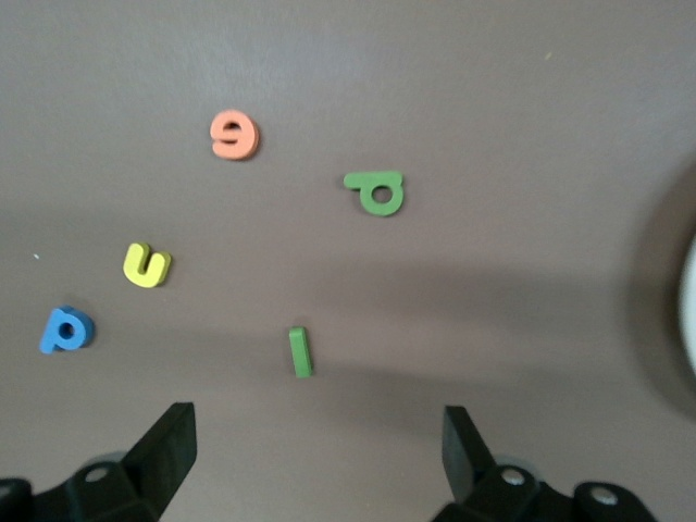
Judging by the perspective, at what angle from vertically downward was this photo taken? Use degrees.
approximately 12°

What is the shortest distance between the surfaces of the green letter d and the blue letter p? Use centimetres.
approximately 18.2 cm

